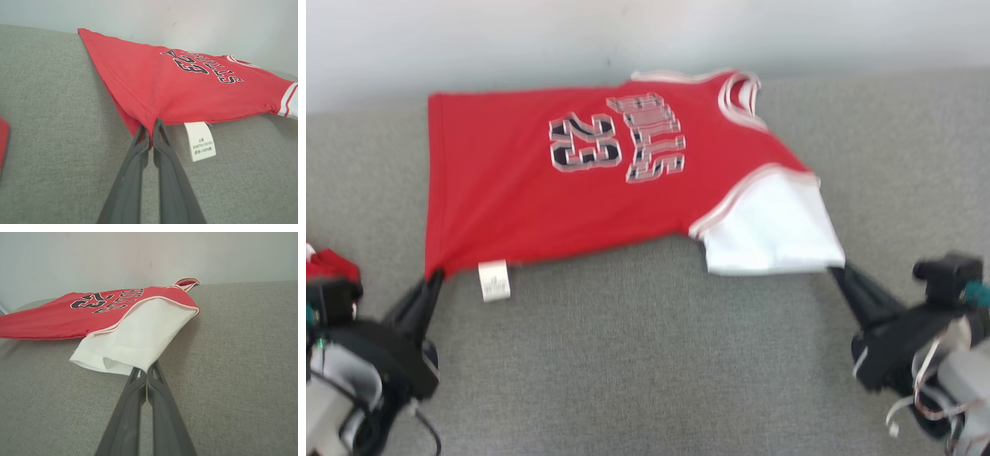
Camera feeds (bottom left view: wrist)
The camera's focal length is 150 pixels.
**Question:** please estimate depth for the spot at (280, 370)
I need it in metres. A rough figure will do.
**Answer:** From where the picture was taken, the spot at (280, 370) is about 0.14m away.

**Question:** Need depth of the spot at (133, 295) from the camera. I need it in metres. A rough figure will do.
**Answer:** From the viewpoint of this photo, the spot at (133, 295) is 0.31m away.

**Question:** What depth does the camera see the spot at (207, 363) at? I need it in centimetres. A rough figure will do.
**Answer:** Relative to the camera, the spot at (207, 363) sits at a depth of 16cm.

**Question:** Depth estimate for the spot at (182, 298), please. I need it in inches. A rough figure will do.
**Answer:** The z-distance from the camera to the spot at (182, 298) is 9in.

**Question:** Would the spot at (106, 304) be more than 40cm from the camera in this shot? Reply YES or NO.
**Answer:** NO.

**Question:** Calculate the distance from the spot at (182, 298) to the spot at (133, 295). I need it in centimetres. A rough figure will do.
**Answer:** The segment joining the spot at (182, 298) and the spot at (133, 295) has a length of 13cm.

